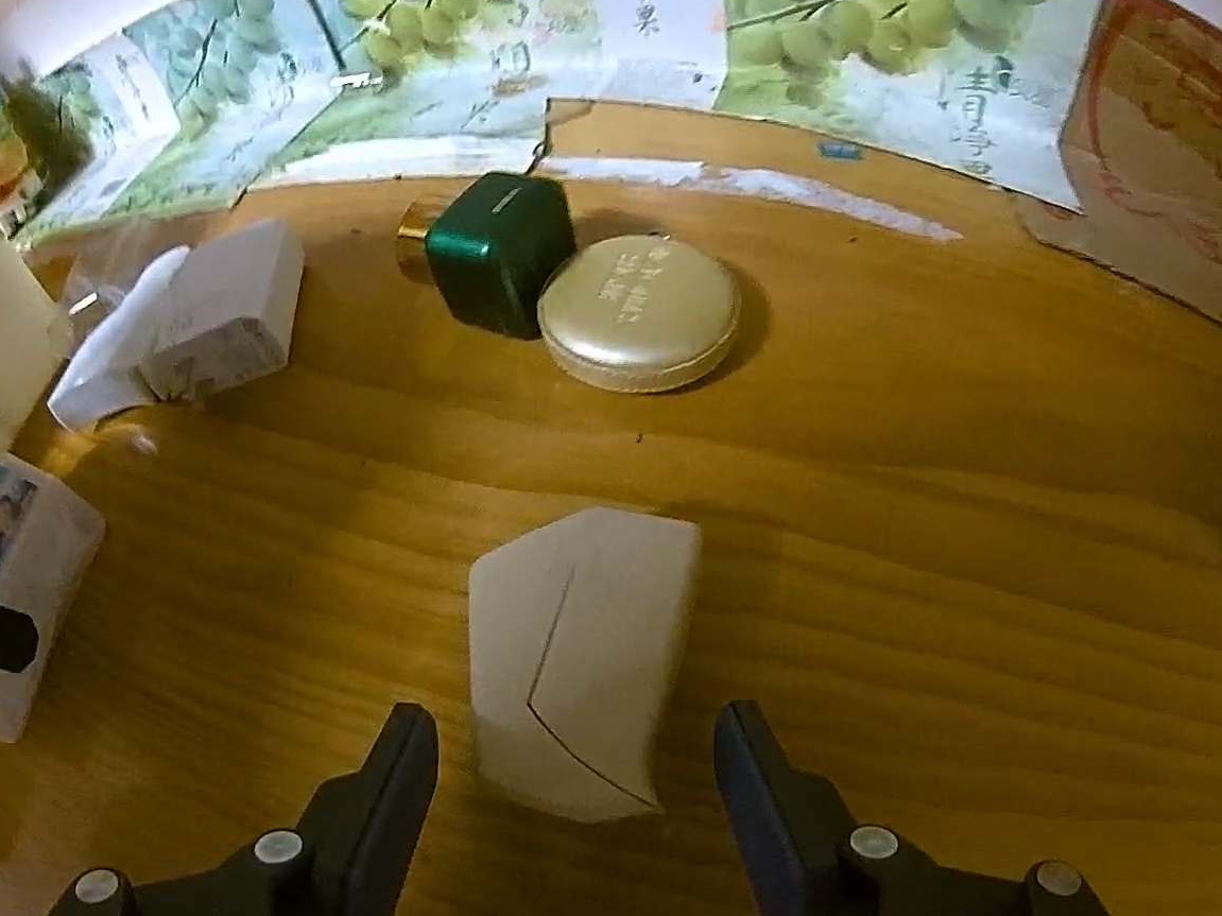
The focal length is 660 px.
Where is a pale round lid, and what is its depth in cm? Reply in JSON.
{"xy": [641, 313], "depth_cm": 15.7}
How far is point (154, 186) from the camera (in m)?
0.29
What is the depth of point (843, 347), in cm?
16.4
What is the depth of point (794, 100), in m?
0.22
